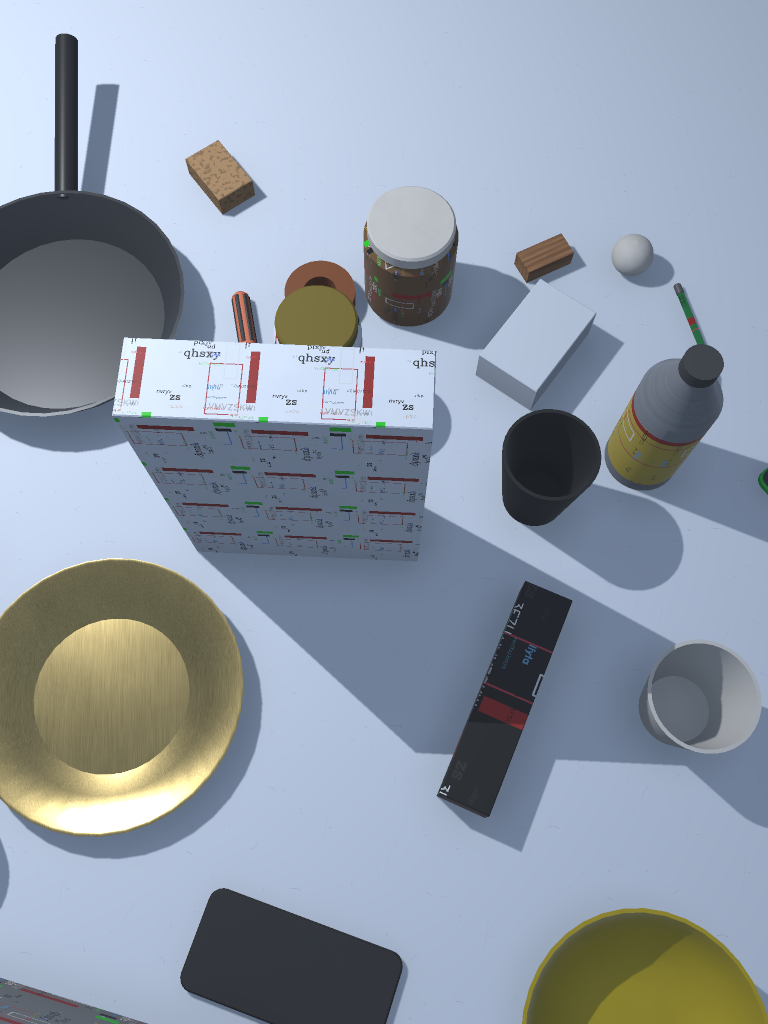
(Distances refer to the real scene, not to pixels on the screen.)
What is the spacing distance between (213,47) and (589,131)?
41.6 centimetres

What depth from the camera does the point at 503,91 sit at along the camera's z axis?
1021 mm

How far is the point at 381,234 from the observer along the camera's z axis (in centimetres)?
83.0

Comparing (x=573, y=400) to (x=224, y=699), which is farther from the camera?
(x=573, y=400)

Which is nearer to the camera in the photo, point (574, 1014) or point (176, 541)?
point (574, 1014)

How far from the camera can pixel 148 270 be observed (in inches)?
37.11

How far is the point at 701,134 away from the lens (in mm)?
1003

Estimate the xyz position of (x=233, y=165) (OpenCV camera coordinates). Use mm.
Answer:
(-151, -347, 959)

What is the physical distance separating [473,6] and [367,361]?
668mm

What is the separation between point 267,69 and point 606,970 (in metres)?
0.928

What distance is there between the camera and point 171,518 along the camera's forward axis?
86.2cm

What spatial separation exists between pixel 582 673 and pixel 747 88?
0.663m

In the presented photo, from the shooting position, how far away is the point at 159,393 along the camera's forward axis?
1.923ft

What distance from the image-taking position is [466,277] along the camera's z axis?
94.5 centimetres

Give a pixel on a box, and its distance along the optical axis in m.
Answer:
(284, 443), 0.610 m

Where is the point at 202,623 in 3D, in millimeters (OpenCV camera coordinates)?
(-154, 95, 814)

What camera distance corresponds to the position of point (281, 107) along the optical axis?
1.014m

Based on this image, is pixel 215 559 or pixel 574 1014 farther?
pixel 215 559
